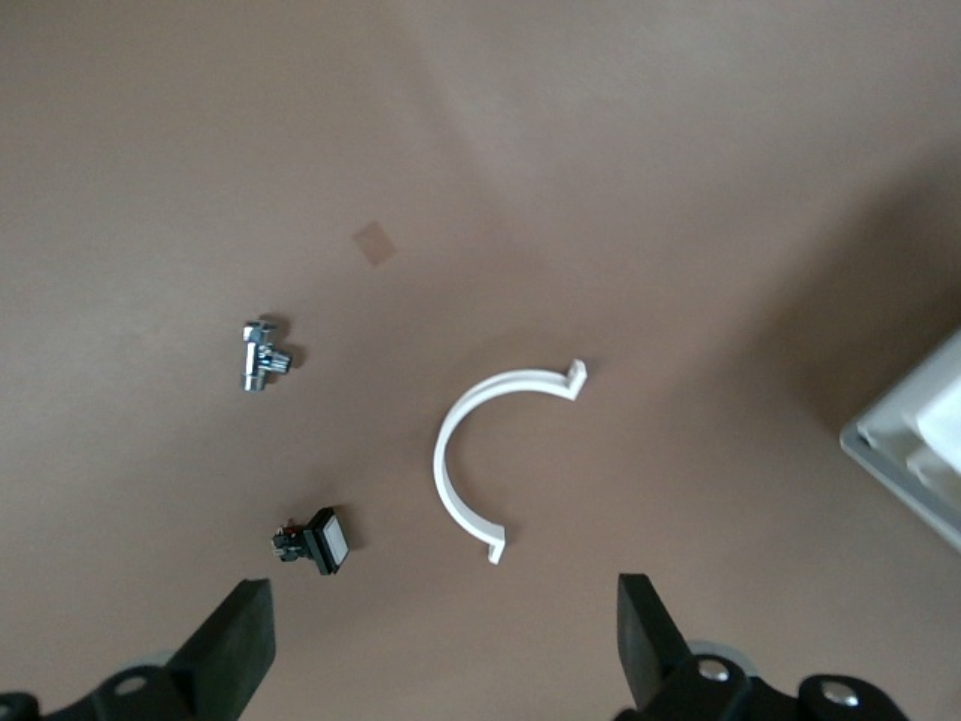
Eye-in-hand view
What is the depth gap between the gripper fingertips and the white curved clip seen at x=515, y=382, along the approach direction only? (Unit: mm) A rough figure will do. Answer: Estimated 321 millimeters.
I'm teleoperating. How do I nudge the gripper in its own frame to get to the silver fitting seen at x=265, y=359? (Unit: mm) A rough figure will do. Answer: Shift 169 millimeters left, 41 millimeters up and 311 millimeters forward.
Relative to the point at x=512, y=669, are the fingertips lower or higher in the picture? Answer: In the picture, the fingertips appear higher than the point at x=512, y=669.
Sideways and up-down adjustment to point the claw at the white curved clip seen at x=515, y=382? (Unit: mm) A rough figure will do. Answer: About 35 millimeters right and 22 millimeters up.
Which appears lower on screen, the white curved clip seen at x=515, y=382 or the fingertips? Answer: In the frame, the fingertips appear lower than the white curved clip seen at x=515, y=382.
